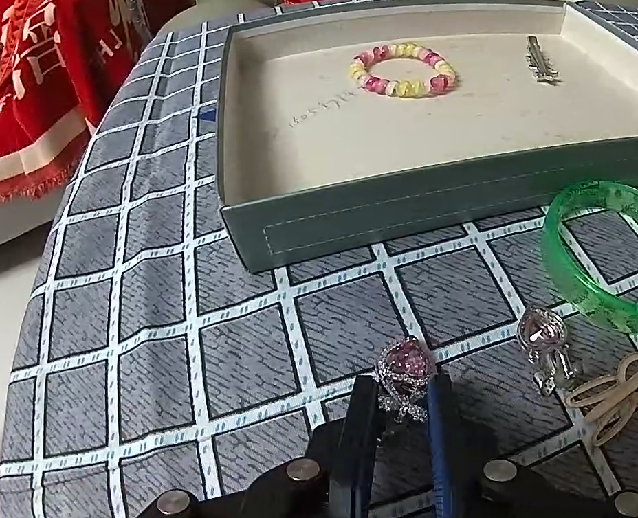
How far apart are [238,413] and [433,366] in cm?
6.6

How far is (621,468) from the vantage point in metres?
0.094

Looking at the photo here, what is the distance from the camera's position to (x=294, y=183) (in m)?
0.194

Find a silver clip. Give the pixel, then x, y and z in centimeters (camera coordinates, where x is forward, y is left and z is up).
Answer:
[540, 61], at (24.9, -15.0, 14.5)

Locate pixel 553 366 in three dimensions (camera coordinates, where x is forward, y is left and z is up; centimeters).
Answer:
(11.8, -7.4, -3.5)

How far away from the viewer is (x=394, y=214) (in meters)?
0.155

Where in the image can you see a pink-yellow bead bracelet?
[403,69]

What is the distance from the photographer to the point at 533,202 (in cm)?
16.4

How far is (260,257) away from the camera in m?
0.160

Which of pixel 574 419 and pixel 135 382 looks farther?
pixel 135 382

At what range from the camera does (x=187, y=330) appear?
6.20 inches

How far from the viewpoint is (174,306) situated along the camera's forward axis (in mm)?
165

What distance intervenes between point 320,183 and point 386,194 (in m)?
0.053

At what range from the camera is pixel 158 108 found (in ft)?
0.924

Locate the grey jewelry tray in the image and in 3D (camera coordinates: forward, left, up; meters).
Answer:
(468, 202), at (0.157, -0.058, 0.023)

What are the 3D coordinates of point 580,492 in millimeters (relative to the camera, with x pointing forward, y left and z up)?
(94, -74, -70)

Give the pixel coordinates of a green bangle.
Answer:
(623, 257)

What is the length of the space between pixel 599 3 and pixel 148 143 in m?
0.541

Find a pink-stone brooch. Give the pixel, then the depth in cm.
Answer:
(403,368), 12.7 cm

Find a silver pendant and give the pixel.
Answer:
(544,343)

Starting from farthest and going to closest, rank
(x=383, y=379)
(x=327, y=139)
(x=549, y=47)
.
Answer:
(x=549, y=47) → (x=327, y=139) → (x=383, y=379)

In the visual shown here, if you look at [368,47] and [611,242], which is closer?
[611,242]

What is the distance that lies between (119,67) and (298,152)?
671 millimetres
